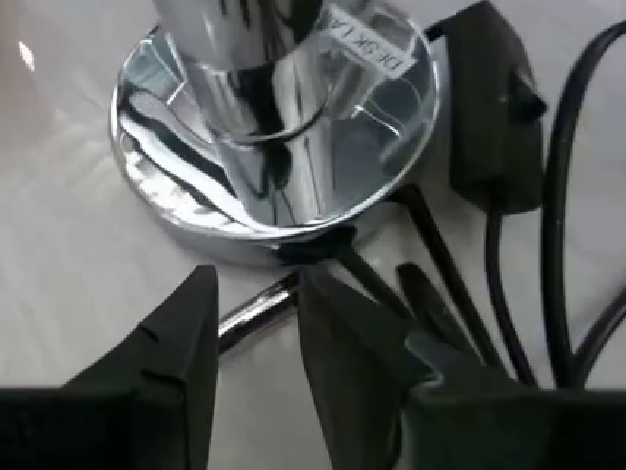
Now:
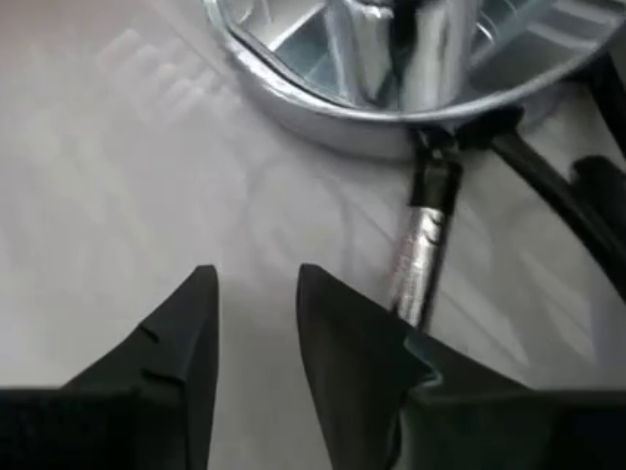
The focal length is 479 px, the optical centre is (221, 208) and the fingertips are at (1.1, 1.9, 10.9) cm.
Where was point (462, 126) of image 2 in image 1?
[314, 239]
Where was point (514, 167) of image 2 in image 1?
[350, 271]
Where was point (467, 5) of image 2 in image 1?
[315, 141]
